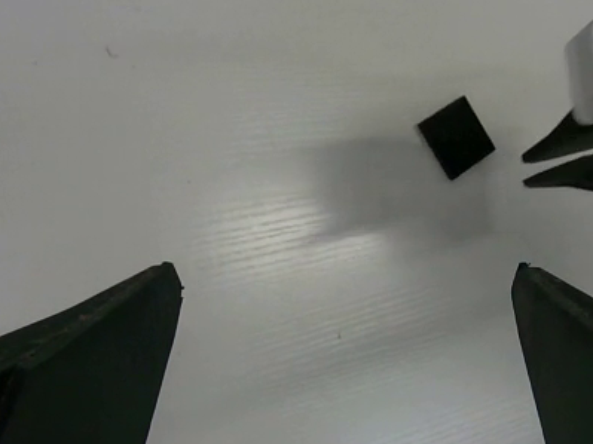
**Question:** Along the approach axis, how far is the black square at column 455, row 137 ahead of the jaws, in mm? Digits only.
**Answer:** 235

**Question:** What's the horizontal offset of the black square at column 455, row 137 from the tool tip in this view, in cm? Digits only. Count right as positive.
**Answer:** 7.2

